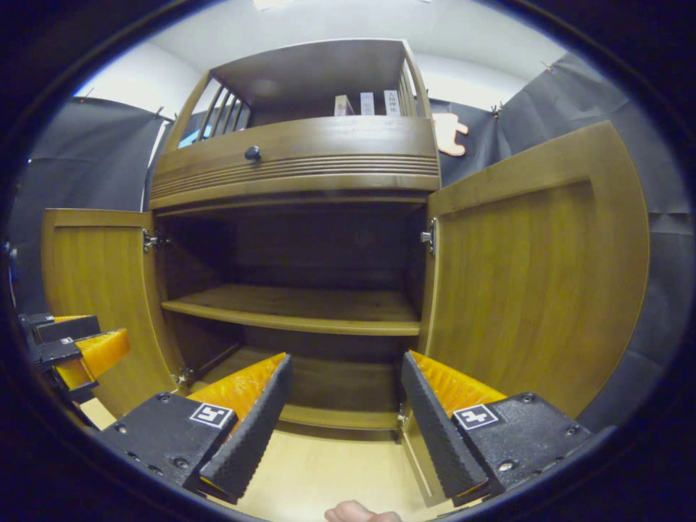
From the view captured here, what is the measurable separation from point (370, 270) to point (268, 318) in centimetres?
31.8

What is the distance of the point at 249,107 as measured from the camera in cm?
75.6

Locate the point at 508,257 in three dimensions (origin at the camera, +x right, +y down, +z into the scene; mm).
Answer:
(121, -4, 145)

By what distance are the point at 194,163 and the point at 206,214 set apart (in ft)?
0.401

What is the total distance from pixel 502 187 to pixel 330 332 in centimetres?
29.6

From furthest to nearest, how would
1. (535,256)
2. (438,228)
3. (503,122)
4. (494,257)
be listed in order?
(503,122)
(438,228)
(494,257)
(535,256)

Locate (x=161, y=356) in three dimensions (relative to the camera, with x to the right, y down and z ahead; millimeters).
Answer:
(-412, 234, 344)

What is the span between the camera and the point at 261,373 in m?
0.112

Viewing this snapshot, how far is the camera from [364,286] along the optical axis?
0.584 m

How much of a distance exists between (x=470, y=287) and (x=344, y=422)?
0.397 meters

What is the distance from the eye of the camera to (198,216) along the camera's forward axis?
16.64 inches

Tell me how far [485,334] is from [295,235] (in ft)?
1.732

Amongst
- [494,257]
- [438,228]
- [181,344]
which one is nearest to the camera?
[494,257]

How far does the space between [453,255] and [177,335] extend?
580 millimetres

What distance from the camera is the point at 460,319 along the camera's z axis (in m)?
0.215

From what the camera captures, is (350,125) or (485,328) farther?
(350,125)

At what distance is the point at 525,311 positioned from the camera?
12.1cm

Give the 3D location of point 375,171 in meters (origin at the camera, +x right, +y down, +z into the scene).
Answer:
(0.037, -0.139, 0.296)

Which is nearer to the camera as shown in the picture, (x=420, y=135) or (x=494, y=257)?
(x=494, y=257)

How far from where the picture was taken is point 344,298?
0.478 metres

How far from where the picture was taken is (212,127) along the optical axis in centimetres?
56.8

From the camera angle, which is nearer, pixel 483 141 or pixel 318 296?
pixel 318 296

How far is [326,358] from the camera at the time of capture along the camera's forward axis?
2.073 feet
